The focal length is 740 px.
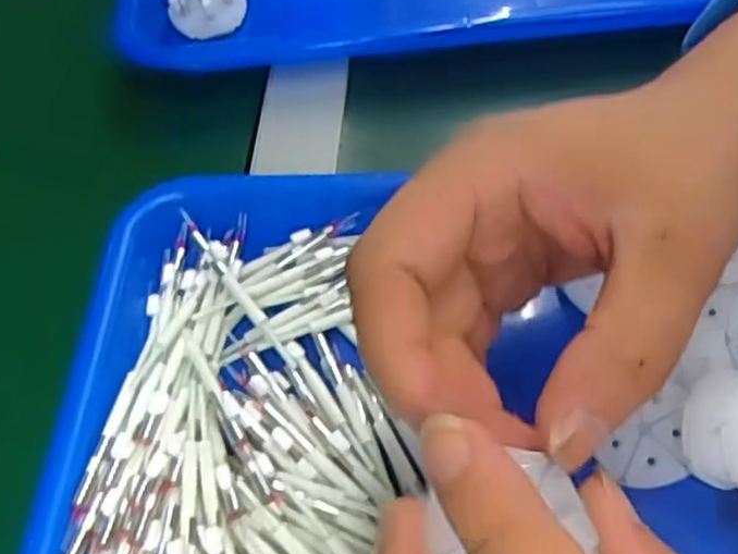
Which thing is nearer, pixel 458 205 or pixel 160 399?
pixel 458 205

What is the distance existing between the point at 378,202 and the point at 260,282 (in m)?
0.057

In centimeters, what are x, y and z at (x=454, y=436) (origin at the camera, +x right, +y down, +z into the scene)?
(1.7, 3.1, 14.4)

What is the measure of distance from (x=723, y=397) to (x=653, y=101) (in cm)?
10.5

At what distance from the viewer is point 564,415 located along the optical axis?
0.166 metres

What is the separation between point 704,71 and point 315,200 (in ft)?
0.510

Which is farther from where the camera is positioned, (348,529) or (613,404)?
(348,529)

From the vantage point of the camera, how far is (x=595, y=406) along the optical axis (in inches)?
6.53

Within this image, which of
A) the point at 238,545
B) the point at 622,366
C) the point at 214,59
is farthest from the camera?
the point at 214,59

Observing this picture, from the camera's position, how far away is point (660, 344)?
16.6 centimetres

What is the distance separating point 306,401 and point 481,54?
20.2 cm

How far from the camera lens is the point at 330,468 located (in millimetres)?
257

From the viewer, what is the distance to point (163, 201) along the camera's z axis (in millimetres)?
303

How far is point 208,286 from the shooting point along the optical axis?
0.296 metres

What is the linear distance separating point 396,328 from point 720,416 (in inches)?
5.18

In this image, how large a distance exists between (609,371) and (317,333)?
143 millimetres

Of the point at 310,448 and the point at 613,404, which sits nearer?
the point at 613,404

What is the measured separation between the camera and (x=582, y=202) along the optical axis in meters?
0.186

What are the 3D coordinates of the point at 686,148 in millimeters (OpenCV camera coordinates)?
(85, -35, 192)

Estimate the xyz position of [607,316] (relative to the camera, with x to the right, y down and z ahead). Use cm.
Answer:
(5.6, 0.9, 17.2)

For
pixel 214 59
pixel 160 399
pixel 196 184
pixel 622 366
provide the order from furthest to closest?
pixel 214 59
pixel 196 184
pixel 160 399
pixel 622 366

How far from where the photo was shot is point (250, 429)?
0.267 m

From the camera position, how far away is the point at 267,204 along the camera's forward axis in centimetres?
30.7
